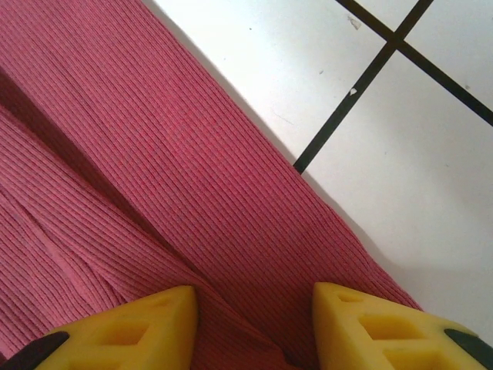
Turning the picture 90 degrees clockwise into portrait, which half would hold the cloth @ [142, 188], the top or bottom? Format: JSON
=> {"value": "top"}
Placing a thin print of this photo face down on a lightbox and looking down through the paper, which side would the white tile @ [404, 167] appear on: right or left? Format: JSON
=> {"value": "left"}
